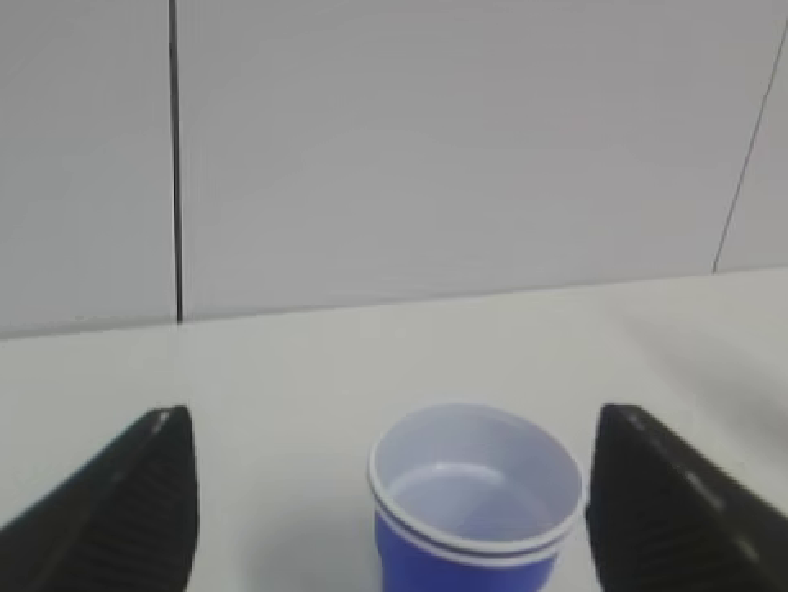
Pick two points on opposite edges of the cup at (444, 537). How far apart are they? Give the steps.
Real span ≈ 6.0 cm
Opposite edges: (375, 537), (564, 537)
Span in the image = 564 - 375 = 189 px
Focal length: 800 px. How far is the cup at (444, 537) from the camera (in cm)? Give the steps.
Distance = focal length × real span / span in the image = 800 × 6.0 / 189 = 25.4 cm
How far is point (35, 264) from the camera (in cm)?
44.7
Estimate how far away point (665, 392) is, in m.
0.47
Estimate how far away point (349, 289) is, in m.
0.52
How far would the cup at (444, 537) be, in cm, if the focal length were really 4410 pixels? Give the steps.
Distance = focal length × real span / span in the image = 4410 × 6.0 / 189 = 140.0 cm
